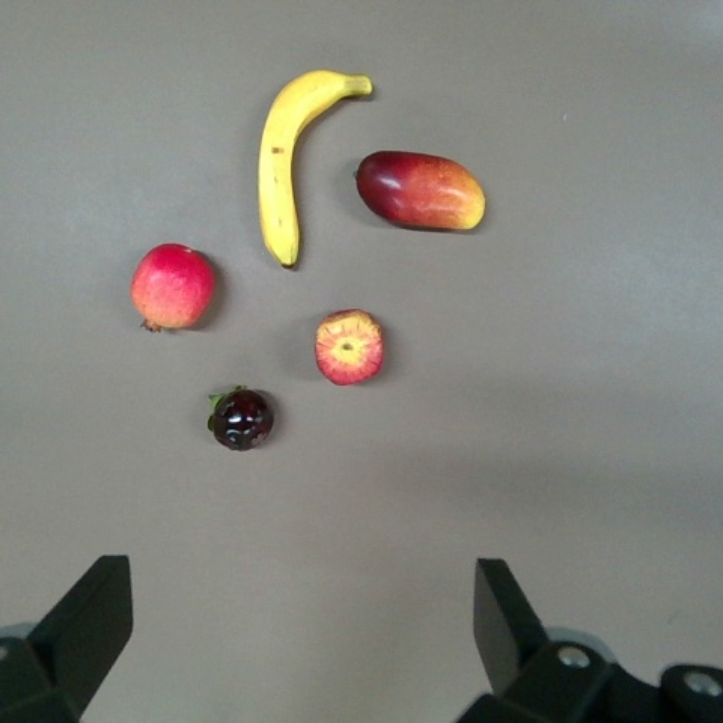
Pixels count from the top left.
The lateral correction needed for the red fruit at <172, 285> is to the left.
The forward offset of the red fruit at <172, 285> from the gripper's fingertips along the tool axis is 14.6 inches.
